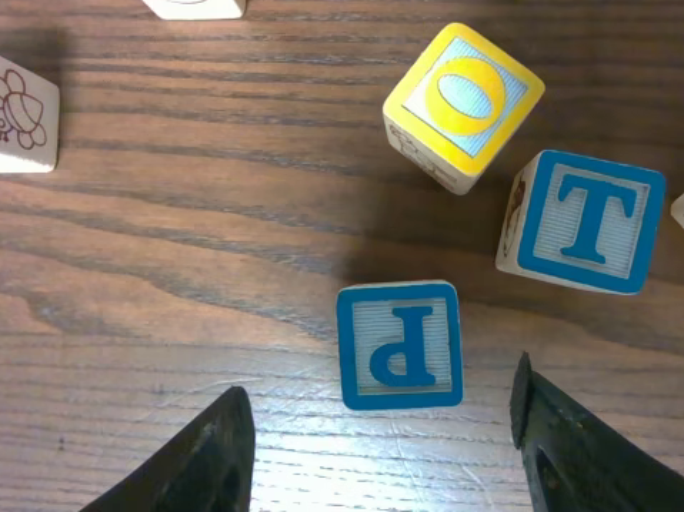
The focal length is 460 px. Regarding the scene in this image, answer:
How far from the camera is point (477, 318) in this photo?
0.450 ft

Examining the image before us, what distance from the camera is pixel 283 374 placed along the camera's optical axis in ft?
0.479

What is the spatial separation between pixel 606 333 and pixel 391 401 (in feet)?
0.230

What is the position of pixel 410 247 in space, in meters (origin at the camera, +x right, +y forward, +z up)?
(0.021, 0.141, 0.003)

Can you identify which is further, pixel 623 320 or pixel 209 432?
pixel 623 320

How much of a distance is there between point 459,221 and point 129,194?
0.352 ft

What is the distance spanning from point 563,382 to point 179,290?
122 millimetres

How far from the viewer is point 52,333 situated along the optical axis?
0.520 feet

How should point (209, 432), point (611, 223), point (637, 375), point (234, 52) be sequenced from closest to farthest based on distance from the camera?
point (209, 432) < point (611, 223) < point (637, 375) < point (234, 52)

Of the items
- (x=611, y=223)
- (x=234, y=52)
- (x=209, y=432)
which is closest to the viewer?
(x=209, y=432)

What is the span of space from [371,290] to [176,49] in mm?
108

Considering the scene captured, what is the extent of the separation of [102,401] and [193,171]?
0.263ft

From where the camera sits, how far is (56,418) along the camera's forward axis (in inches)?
6.19

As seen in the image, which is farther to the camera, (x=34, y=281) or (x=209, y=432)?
(x=34, y=281)

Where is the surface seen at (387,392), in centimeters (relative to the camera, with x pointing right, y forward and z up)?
(1.1, 11.1, -3.3)

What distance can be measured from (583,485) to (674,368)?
9.1 centimetres

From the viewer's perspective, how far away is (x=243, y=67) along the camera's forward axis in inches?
5.98

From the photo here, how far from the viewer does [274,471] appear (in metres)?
0.145

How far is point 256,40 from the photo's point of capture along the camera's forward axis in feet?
0.497

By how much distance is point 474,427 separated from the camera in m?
0.136

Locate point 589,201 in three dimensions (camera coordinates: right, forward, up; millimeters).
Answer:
(58, 105, 13)

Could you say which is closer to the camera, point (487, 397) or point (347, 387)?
point (347, 387)

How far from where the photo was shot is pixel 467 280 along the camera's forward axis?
13.8cm
